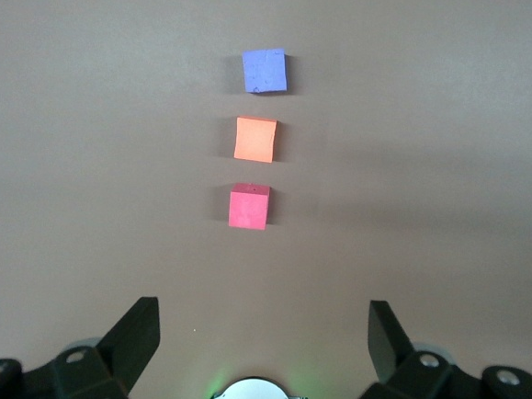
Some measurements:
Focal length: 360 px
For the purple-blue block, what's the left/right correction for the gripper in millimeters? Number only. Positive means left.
24
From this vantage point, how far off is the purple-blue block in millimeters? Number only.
524
